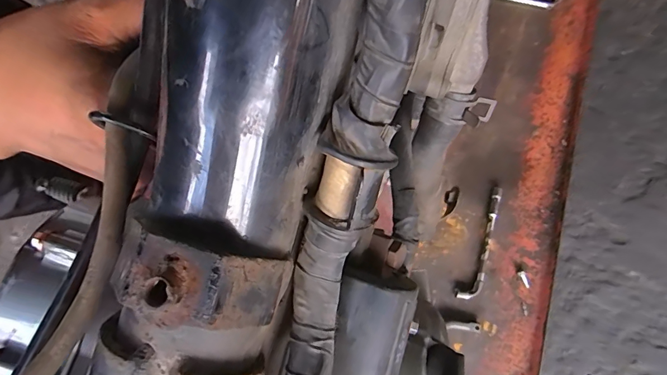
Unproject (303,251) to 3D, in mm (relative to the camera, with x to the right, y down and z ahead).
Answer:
(-10, 21, 137)

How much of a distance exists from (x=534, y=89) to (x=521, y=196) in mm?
174

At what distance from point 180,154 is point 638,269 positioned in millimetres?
1197

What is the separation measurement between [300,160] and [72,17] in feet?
0.43

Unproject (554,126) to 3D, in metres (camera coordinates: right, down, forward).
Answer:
(0.341, -0.094, 0.636)

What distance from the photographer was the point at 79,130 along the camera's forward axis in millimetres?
167

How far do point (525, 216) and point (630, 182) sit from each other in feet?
2.15

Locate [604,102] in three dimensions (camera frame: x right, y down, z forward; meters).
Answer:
(0.735, -0.229, 1.114)

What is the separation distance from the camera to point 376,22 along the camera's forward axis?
9.8 cm

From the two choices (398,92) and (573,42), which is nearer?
(398,92)

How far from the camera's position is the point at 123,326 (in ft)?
0.42

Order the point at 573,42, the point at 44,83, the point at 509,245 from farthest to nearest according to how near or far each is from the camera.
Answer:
the point at 573,42
the point at 509,245
the point at 44,83

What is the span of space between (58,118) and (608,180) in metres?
1.21

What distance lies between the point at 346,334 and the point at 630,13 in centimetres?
140.7

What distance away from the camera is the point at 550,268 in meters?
0.59

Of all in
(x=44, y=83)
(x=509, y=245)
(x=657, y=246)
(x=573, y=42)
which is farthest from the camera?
(x=657, y=246)

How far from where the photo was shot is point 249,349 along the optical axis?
0.13 metres

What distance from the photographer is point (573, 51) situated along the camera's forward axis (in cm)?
66.9

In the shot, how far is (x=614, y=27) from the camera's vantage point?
45.61 inches

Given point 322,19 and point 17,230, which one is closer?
point 322,19

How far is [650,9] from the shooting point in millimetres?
1170

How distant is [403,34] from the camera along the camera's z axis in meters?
0.10

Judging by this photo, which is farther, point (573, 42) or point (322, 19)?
point (573, 42)
